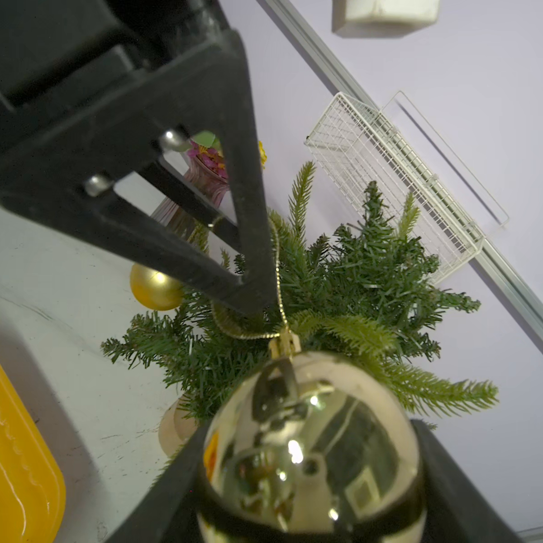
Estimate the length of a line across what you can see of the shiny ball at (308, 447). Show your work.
Actual size ≈ 5.0 cm
Edge pixels: (205, 447), (418, 447)
Size in pixels = 418 - 205 = 213 px
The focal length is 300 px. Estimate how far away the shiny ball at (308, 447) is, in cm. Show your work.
Distance from the camera = focal length * actual size / size in pixels = 300 * 5.0 / 213 = 7.0 cm
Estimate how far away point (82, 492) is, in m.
0.32
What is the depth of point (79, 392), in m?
0.36
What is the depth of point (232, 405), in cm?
7.7
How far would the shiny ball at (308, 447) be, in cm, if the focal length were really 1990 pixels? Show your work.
Distance from the camera = focal length * actual size / size in pixels = 1990 * 5.0 / 213 = 46.7 cm
